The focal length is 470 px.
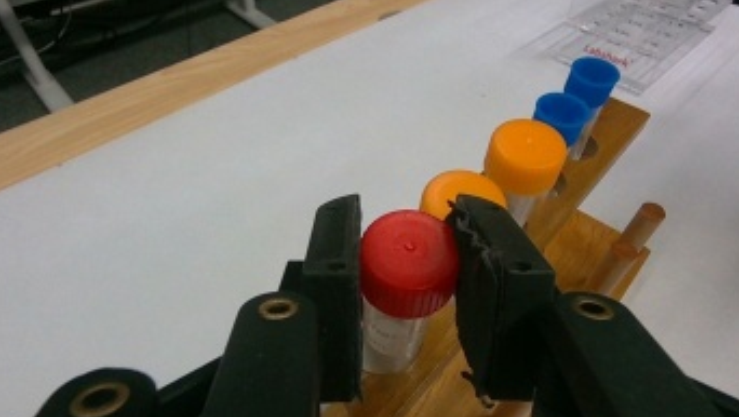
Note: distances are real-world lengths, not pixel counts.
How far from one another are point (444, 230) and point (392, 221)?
1.0cm

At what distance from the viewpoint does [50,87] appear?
139.3 cm

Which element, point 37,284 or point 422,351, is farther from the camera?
point 37,284

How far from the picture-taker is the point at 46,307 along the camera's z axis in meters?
0.231

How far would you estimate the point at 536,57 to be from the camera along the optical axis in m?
0.415

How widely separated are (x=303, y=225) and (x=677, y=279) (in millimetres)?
208

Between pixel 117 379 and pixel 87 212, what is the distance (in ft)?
0.844

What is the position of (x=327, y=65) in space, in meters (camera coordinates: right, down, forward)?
(-0.036, -0.119, 0.396)

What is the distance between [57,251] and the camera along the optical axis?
0.256 m

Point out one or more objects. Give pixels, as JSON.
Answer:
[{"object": "red-capped clear plastic tube", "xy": [407, 264]}]

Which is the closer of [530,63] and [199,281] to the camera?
[199,281]

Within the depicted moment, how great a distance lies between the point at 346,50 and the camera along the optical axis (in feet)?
1.358

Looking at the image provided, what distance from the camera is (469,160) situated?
1.040 ft

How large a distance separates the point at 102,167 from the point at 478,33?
338 mm

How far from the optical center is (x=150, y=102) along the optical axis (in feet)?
1.281

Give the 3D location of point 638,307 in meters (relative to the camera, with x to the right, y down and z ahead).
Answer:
(0.138, 0.051, 0.240)

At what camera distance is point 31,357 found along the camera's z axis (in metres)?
0.213

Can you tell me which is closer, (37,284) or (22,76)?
(37,284)
